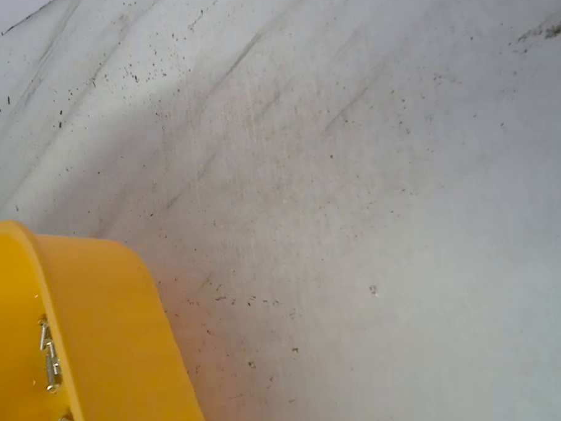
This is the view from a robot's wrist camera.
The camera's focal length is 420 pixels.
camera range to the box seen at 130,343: 16.3 cm
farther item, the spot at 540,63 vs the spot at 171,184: the spot at 171,184
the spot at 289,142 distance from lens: 23.7 cm
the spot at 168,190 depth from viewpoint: 25.9 cm
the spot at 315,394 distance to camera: 20.7 cm
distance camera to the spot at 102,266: 17.5 cm
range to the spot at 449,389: 18.9 cm
